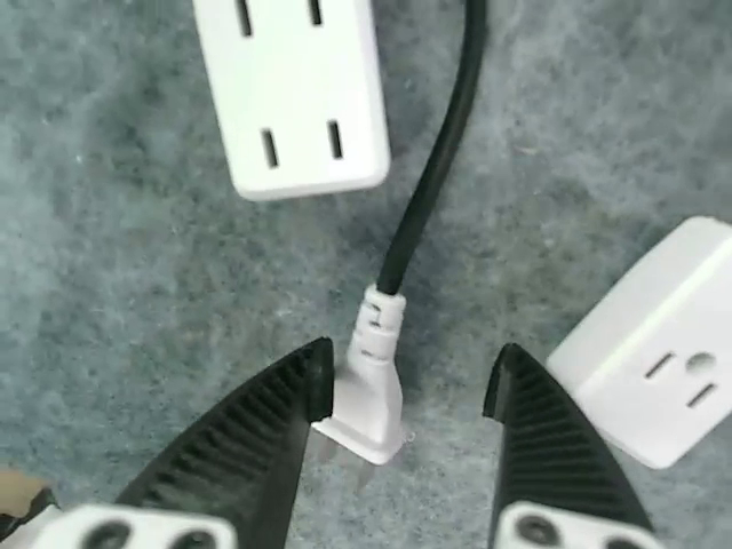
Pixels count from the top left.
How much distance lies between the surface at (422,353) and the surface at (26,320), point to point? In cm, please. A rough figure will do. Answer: 10 centimeters
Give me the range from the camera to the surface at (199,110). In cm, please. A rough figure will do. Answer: 11 centimeters
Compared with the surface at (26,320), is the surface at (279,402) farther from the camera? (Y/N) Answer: N
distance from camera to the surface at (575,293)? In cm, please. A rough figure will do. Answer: 12 centimeters
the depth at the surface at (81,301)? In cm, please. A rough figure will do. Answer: 13 centimeters
